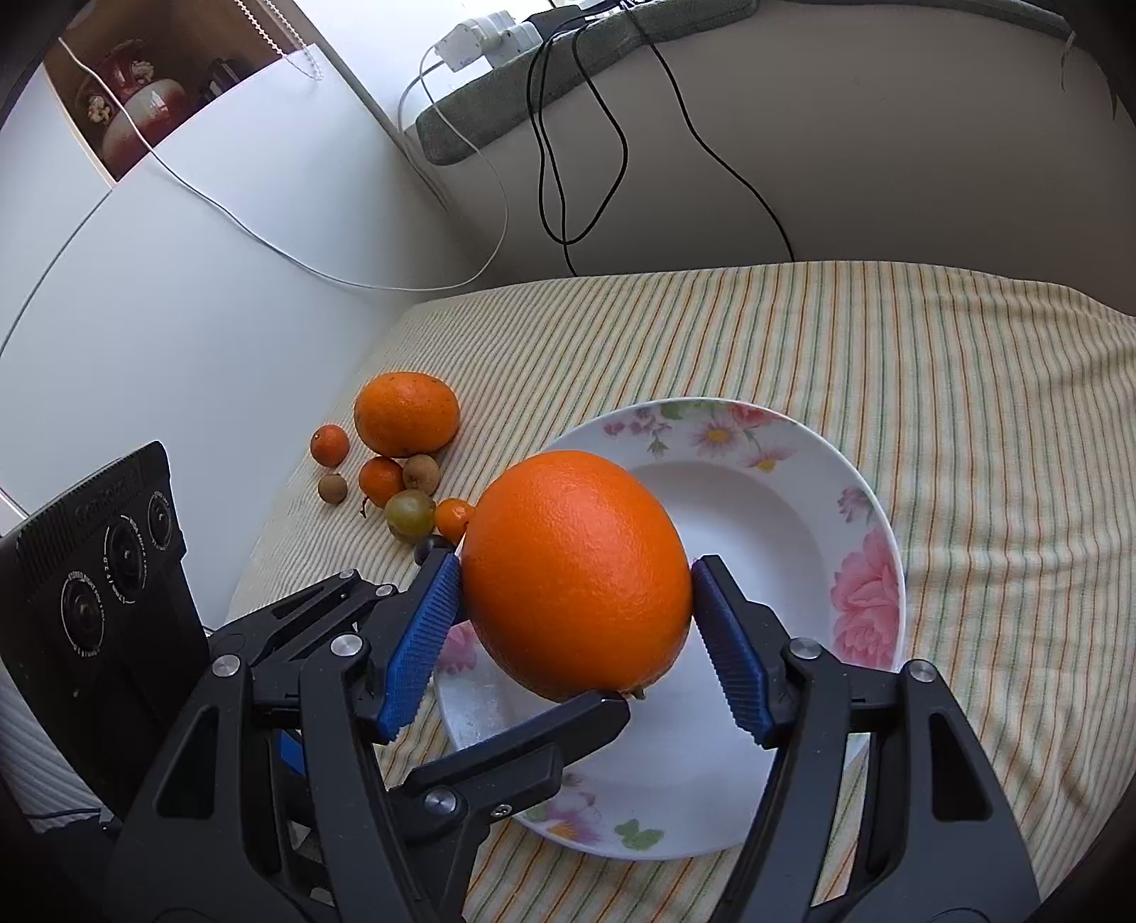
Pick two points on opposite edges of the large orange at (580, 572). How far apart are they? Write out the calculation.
True span ≈ 5.8 cm
Edge pixels: (463, 587), (686, 560)
Apparent span = √((686 − 463)² + (587 − 560)²) = 225 px
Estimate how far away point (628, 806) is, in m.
0.103
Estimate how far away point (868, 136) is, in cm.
21.9
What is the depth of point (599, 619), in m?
0.091
